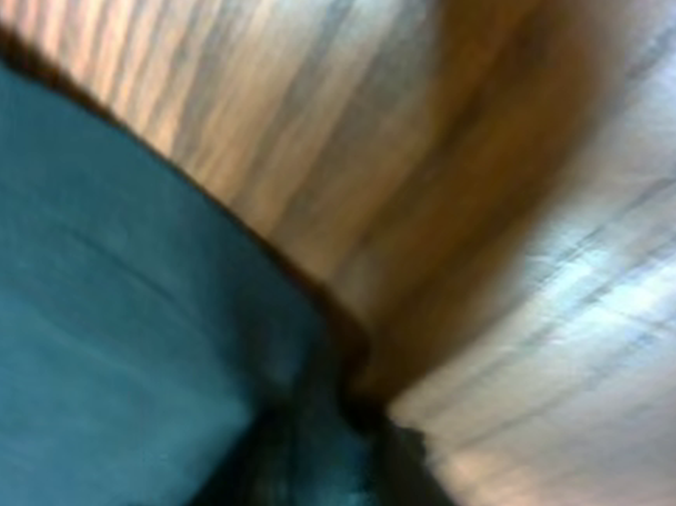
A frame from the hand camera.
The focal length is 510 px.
the surface at [221, 367] to the surface at [580, 376] straight line = 6.0 cm.
depth at the surface at [532, 312] = 7.3 cm.
the surface at [221, 367] observed depth = 9.1 cm.
camera-to-surface at [580, 376] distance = 7.9 cm.
depth to the surface at [176, 499] = 12.6 cm.
